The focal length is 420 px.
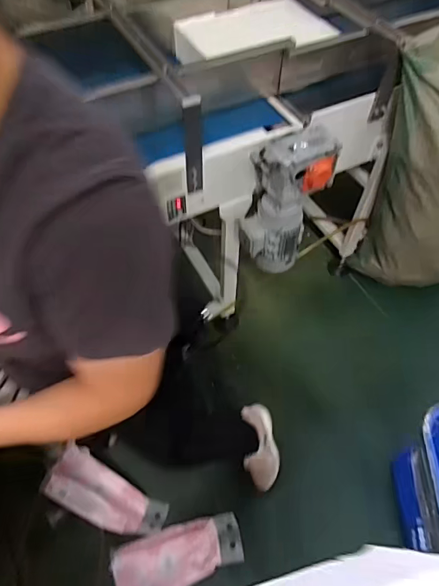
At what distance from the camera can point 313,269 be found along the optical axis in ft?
5.536

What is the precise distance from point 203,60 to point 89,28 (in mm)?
292

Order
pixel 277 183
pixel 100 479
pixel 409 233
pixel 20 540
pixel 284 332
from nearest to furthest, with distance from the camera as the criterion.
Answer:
1. pixel 277 183
2. pixel 20 540
3. pixel 100 479
4. pixel 409 233
5. pixel 284 332

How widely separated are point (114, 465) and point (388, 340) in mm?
1109

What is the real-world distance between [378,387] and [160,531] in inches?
35.98

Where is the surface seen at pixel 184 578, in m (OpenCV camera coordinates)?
(-0.094, 0.781, 1.151)

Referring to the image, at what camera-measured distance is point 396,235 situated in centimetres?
142.2

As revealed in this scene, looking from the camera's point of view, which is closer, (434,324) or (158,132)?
(158,132)

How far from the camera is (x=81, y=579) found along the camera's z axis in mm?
1285

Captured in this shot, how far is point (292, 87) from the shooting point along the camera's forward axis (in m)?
1.079

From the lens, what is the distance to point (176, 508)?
1.270 metres

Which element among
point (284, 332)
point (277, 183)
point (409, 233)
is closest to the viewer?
point (277, 183)

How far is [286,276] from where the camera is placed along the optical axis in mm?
1670

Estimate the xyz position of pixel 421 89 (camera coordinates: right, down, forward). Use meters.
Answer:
(0.504, -0.510, 1.053)

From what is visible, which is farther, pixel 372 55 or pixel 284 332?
pixel 284 332

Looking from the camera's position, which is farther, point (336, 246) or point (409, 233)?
point (336, 246)

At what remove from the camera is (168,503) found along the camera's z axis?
4.146 ft

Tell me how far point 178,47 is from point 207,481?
1281 millimetres

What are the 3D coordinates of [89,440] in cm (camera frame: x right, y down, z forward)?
(-40.4, 45.9, 130.9)

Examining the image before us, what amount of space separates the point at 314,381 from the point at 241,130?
3.040 ft

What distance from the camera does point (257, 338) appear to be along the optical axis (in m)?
1.592

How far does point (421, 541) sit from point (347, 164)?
1.128 meters

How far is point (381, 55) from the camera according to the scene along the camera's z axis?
116.8 cm
